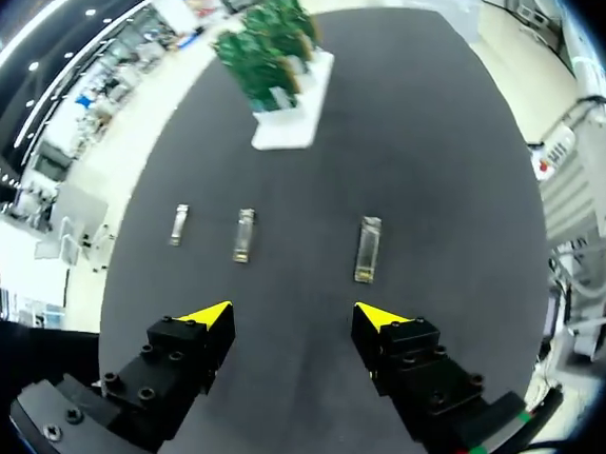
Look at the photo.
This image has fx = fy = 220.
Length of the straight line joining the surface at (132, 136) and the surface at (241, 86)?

About 364.6 cm

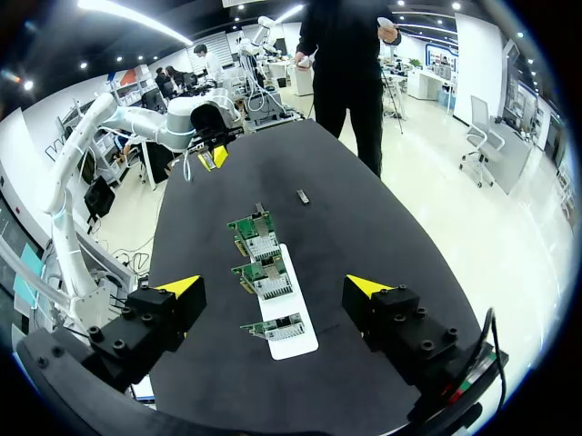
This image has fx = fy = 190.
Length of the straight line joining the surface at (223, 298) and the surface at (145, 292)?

About 32.2 cm

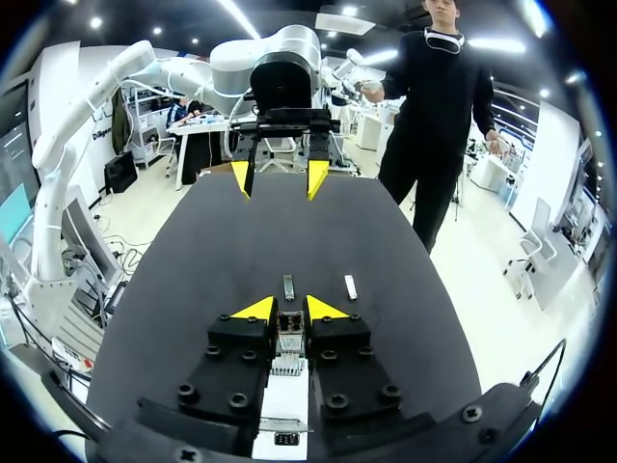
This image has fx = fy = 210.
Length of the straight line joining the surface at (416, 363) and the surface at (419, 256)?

About 25.4 cm

